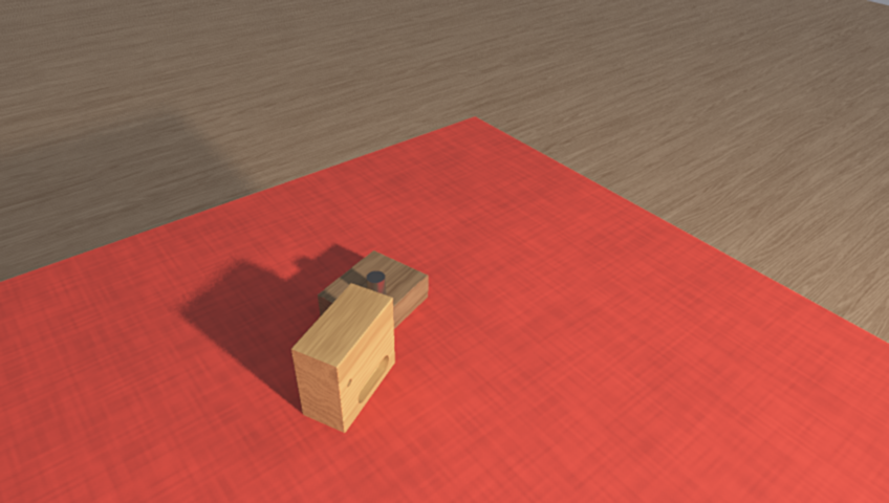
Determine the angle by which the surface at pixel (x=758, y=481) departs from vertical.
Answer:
About 90 degrees
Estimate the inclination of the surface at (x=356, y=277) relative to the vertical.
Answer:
About 90 degrees
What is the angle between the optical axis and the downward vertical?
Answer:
About 52 degrees
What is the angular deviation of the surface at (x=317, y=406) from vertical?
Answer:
About 0 degrees
